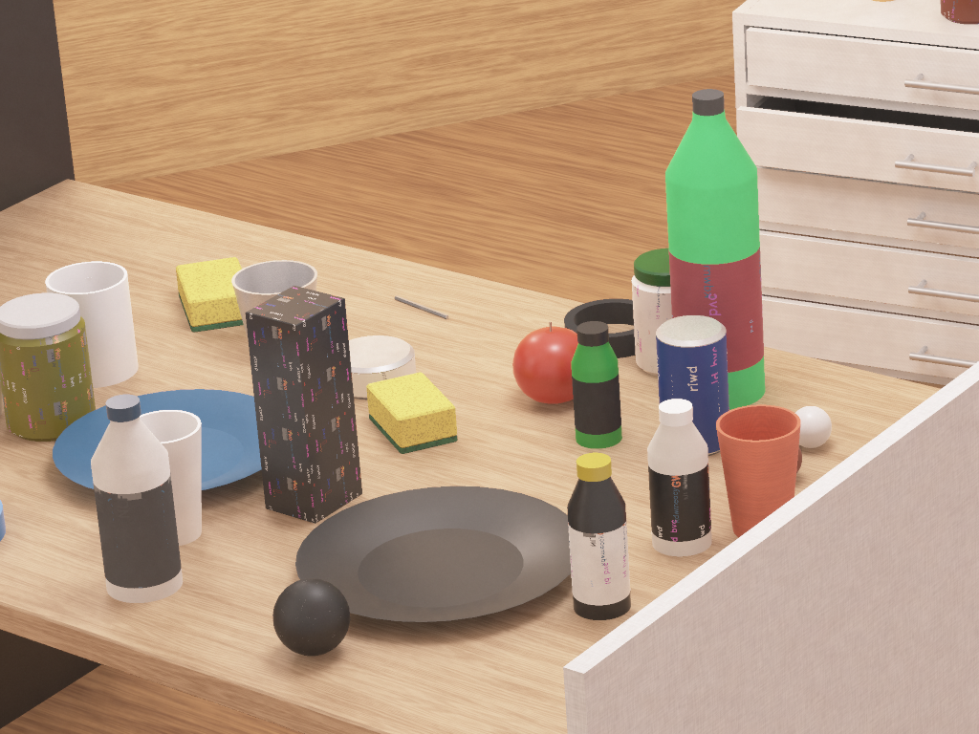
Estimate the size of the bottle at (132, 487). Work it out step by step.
Real size ≈ 19.0 cm
Endpoints: (121, 394), (146, 601)
Apparent size = √((146 − 121)² + (601 − 394)²) = 209 px
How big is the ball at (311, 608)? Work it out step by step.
Real size ≈ 6.6 cm
Endpoints: (311, 578), (311, 656)
Apparent size = 656 − 578 = 78 px
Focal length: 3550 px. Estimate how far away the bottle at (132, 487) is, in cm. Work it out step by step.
Depth = focal length × real size / apparent size = 3550 × 19.0 / 209 = 322.7 cm
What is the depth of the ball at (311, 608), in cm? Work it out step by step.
Depth = focal length × real size / apparent size = 3550 × 6.6 / 78 = 300.4 cm
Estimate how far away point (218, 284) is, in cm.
372.4
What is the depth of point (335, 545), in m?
3.22
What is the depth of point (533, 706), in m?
2.96
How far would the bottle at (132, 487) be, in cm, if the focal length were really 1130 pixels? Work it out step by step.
Depth = focal length × real size / apparent size = 1130 × 19.0 / 209 = 102.7 cm
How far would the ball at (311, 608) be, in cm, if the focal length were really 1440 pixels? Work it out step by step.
Depth = focal length × real size / apparent size = 1440 × 6.6 / 78 = 121.8 cm
